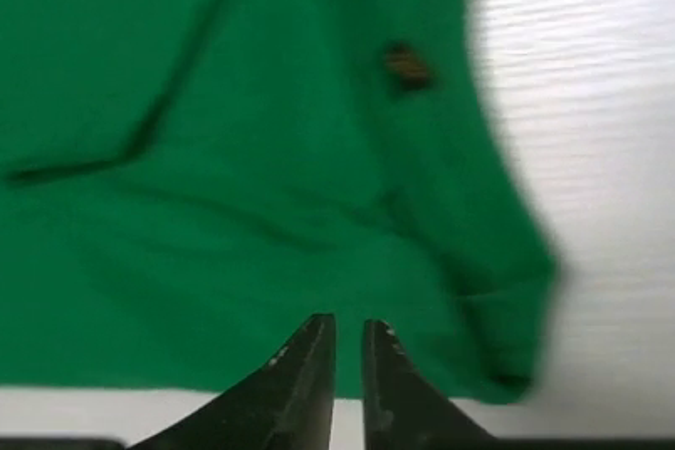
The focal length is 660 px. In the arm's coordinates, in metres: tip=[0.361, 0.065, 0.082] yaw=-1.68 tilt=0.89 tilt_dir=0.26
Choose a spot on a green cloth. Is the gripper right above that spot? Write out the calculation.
Green cloth: at (131, 146)
Spot straight below the gripper: (443, 302)
Offset right in the picture ≈ -0.130 m
Offset up in the picture ≈ 0.054 m
Picture right, in the arm's axes = (cos(yaw), sin(yaw)) = (cos(-1.68), sin(-1.68)) = (-0.109, -0.994)
Picture up, in the arm's axes = (-sin(yaw), cos(yaw)) = (0.994, -0.109)
Move = offset right · picture right + offset up · picture up = -0.130 · (-0.109, -0.994) + 0.054 · (0.994, -0.109) = (0.068, 0.123) m
New position = tip + move = (0.361, 0.065) + (0.068, 0.123) = (0.429, 0.188) m
Distance to move = √(0.068² + 0.123²) = 0.141 m
Lined up (within 0.02 m)? 0.141 ≥ 0.02, so no
